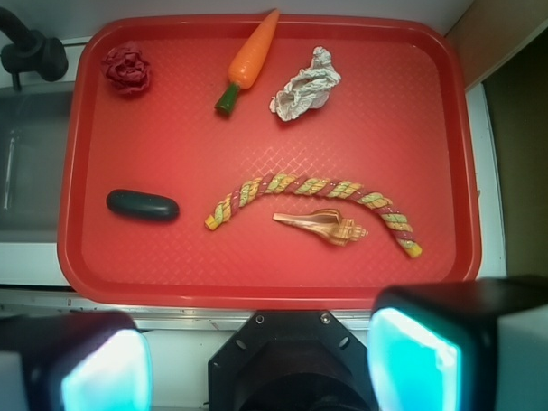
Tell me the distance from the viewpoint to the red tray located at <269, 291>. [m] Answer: I'd say 0.256 m.
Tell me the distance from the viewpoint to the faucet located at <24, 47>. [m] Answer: I'd say 0.236 m.
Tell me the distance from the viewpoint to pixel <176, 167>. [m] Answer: I'd say 0.271 m.
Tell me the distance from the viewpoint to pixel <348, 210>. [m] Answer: I'd say 0.269 m.
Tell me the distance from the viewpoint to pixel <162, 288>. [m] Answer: I'd say 0.253 m.
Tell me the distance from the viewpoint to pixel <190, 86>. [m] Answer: I'd say 0.282 m.
